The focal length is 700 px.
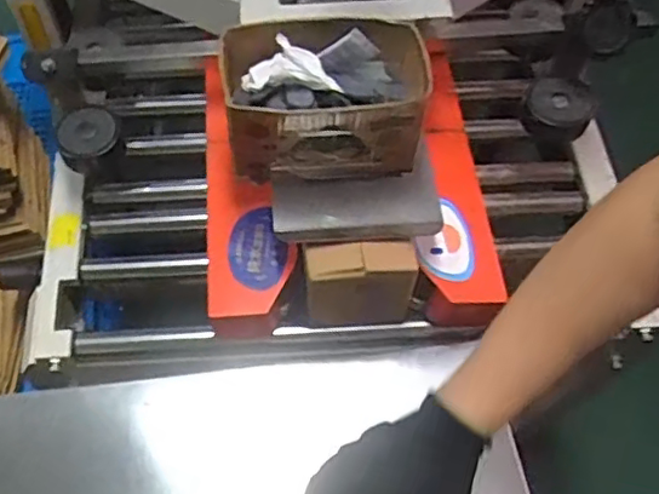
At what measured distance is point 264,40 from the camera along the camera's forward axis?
2.404 feet

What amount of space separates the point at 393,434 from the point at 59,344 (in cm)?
42.8

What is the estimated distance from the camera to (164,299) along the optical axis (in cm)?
90.2

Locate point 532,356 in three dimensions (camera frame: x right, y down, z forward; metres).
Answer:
(0.144, 0.079, 0.510)

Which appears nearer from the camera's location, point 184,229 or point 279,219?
point 279,219

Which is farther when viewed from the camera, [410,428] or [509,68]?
[509,68]

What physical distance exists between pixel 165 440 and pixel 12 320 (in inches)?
16.00

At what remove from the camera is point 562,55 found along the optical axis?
3.035ft

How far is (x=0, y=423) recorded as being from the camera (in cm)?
69.7

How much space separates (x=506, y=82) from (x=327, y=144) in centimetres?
50.1

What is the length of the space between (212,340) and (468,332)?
29.6 centimetres

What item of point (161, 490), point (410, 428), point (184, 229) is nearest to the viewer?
point (410, 428)

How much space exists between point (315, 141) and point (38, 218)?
62.6cm

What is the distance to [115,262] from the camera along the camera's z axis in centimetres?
86.1

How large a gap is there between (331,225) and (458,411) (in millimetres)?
264

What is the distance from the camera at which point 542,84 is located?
0.89m

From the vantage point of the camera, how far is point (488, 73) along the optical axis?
1.09 meters

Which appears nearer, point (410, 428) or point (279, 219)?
point (410, 428)

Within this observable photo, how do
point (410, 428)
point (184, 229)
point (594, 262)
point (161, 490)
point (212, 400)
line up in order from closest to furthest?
1. point (594, 262)
2. point (410, 428)
3. point (161, 490)
4. point (212, 400)
5. point (184, 229)

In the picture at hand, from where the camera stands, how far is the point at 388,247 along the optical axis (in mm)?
718

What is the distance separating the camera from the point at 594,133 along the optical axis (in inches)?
37.45

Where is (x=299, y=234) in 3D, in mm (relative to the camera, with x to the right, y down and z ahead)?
(-32, -13, 715)

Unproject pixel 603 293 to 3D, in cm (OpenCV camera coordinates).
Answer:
(18.0, 3.1, 47.7)
